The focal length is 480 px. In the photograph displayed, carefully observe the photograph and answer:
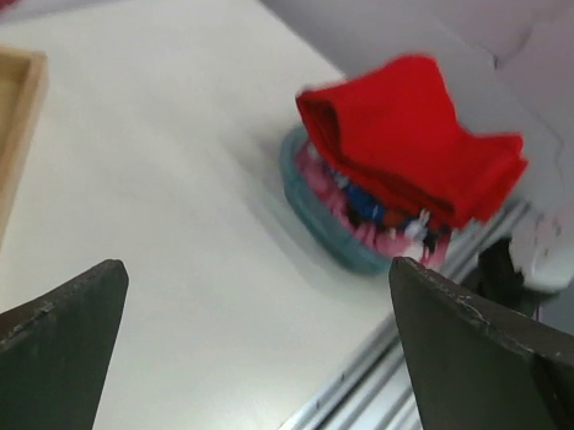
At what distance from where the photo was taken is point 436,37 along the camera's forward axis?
2.739 ft

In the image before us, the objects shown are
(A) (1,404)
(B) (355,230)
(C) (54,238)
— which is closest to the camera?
(A) (1,404)

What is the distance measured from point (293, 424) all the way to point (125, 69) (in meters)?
0.558

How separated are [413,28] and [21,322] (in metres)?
0.887

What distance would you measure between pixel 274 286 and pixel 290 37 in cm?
54.3

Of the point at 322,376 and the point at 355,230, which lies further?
the point at 355,230

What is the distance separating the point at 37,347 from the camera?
0.291 feet

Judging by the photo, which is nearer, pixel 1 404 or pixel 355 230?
pixel 1 404

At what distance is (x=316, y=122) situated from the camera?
61.8 cm

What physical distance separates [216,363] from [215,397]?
0.118 ft

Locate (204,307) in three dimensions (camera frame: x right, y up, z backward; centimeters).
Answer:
(-9.5, -10.6, -54.8)

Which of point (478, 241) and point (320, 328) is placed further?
point (478, 241)

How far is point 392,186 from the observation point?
0.586m

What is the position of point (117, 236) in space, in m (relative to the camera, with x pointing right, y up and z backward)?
(-0.202, -0.026, -0.561)

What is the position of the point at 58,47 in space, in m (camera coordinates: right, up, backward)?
(-0.347, 0.254, -0.702)

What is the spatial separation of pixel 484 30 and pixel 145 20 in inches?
22.22

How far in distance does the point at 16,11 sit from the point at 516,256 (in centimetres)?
79.1

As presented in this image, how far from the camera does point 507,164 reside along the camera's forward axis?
63.1cm

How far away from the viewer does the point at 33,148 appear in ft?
1.939

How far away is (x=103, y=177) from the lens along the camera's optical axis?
60.1cm

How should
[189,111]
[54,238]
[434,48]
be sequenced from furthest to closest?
[434,48], [189,111], [54,238]

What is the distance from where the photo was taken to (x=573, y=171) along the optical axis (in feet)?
2.591

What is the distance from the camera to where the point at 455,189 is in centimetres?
56.0
